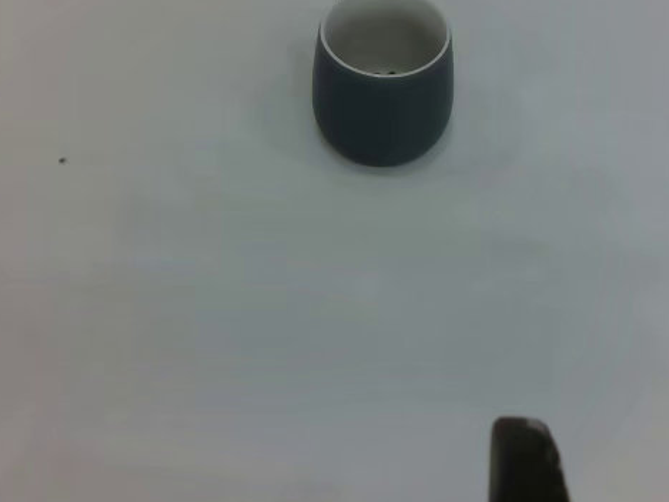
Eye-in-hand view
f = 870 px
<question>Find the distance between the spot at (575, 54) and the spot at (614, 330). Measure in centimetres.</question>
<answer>That's roughly 22.4 centimetres.</answer>
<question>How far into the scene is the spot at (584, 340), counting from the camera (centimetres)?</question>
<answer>Maybe 51.9 centimetres.</answer>
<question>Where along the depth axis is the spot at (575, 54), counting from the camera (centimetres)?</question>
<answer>About 63.5 centimetres.</answer>
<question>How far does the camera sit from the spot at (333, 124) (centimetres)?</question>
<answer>57.7 centimetres, roughly.</answer>
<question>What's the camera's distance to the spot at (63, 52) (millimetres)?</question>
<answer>Looks like 649 millimetres.</answer>
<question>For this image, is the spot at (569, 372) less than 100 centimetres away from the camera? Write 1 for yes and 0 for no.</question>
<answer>1</answer>
